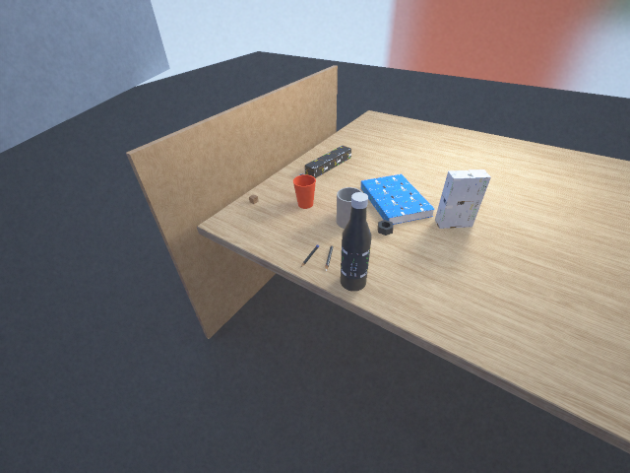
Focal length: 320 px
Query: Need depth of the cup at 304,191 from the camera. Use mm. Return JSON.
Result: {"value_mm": 915}
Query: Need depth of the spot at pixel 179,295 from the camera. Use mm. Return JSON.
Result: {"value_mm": 1662}
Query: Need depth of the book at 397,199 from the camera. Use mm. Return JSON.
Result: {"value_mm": 942}
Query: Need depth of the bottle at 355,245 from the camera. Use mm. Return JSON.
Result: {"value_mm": 631}
